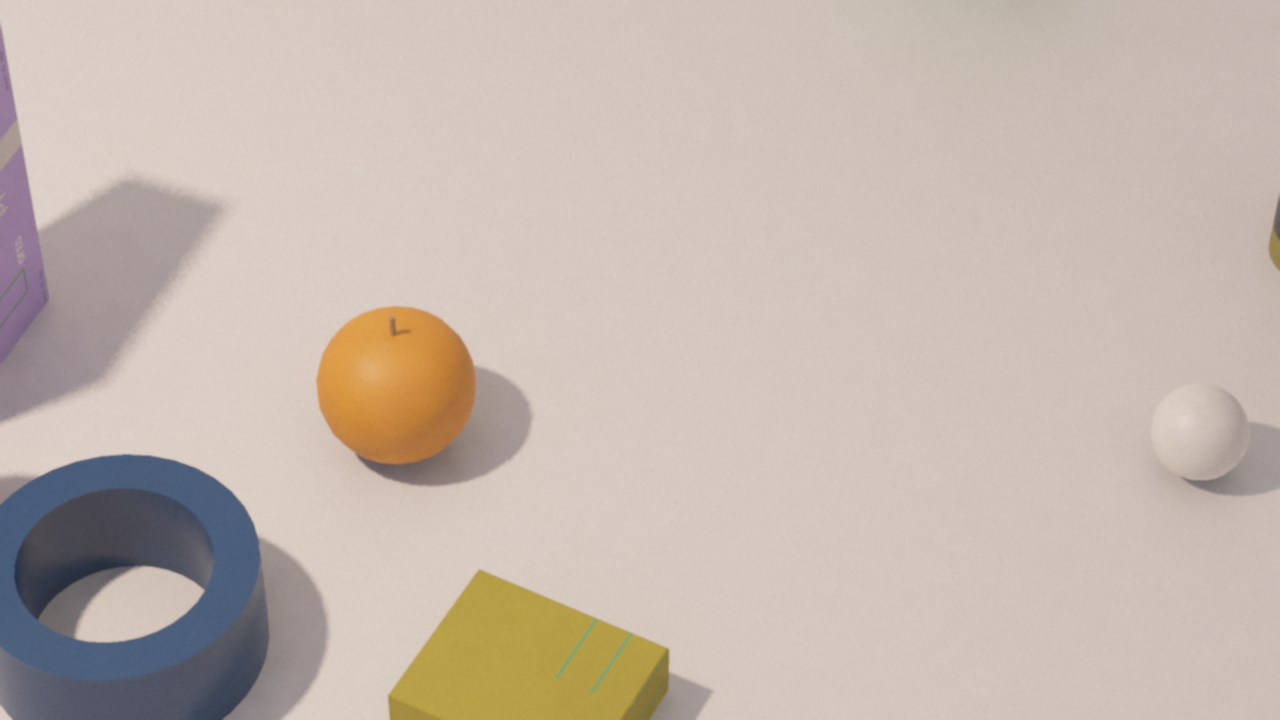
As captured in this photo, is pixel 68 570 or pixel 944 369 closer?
pixel 68 570

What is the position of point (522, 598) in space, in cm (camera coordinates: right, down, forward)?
(-4.6, 9.2, 126.5)

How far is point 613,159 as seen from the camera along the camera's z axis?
1.473 meters

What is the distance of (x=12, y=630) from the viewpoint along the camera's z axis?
4.023 feet

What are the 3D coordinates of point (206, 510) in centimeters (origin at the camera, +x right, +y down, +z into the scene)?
(-16.8, 5.8, 126.7)

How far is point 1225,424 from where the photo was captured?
1.320m

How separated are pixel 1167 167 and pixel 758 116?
0.187 metres

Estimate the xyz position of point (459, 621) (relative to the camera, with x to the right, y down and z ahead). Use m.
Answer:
(-0.070, 0.101, 1.257)

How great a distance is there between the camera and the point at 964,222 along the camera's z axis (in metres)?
1.448

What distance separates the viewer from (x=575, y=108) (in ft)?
4.907

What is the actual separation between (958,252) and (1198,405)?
157 millimetres

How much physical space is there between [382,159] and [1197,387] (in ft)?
1.263

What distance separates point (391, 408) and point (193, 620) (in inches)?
5.09

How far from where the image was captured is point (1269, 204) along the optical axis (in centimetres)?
145.8

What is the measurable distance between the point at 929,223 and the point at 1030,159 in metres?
0.064

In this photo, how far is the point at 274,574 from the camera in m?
1.308

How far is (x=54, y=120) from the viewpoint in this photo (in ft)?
4.878

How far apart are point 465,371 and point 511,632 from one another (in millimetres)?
124

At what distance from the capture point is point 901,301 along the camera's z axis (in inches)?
55.68
